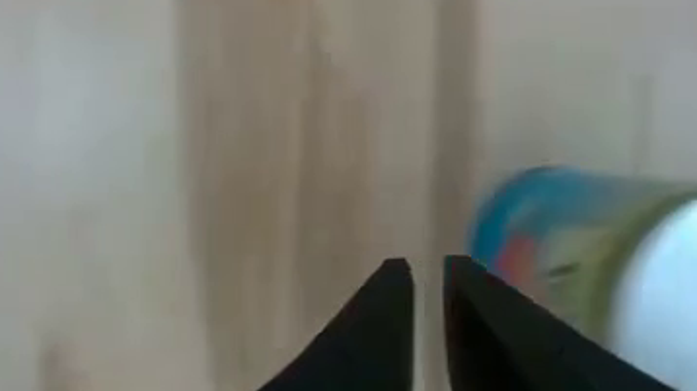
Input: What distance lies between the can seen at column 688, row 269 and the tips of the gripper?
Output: 0.074 metres
